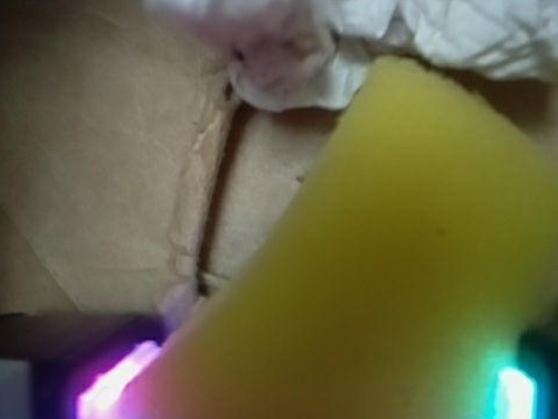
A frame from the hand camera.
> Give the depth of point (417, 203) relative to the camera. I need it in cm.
The depth is 5.9 centimetres.
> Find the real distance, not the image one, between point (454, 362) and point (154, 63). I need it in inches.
~2.7 inches
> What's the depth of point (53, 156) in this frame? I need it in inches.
It's roughly 2.7 inches from the lens.
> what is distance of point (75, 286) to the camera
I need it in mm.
I'd estimate 69 millimetres.
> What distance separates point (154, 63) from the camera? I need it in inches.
The camera is 2.6 inches from point (154, 63).
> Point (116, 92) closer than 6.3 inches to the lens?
yes
